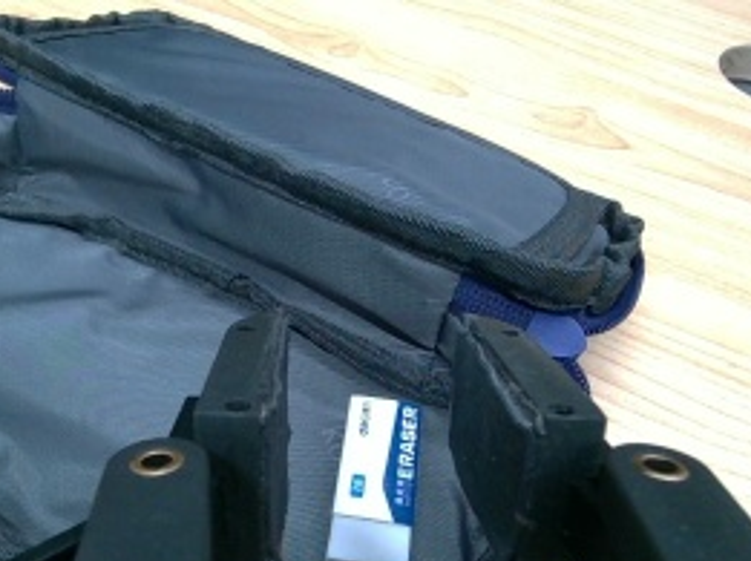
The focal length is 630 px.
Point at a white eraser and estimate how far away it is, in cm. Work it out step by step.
Position in the image: (378, 461)
Edge pixels: (338, 485), (412, 494)
Apparent size = √((412 − 338)² + (494 − 485)²) = 75 px
Physical size ≈ 1.7 cm
Distance from the camera = focal length × physical size / apparent size = 630 × 1.7 / 75 = 14.3 cm
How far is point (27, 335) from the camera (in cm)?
17.3
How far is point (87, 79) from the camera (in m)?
0.179
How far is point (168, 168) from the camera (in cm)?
17.9
